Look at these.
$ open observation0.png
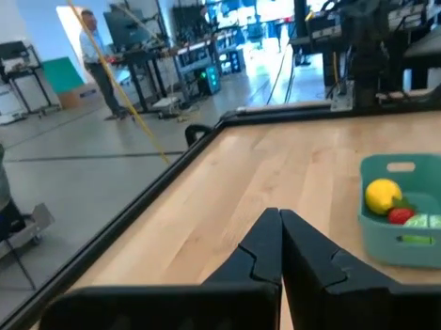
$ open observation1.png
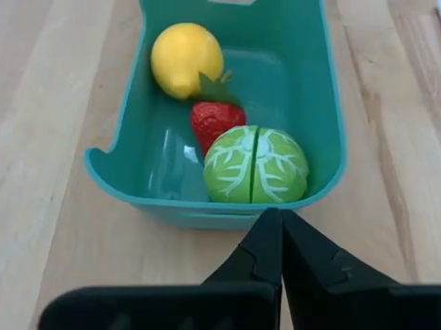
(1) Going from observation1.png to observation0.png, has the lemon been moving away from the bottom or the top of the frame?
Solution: the top
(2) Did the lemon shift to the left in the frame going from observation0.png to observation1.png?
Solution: yes
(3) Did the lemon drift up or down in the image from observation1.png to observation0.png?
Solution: down
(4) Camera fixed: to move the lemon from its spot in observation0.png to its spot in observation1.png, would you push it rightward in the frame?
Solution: no
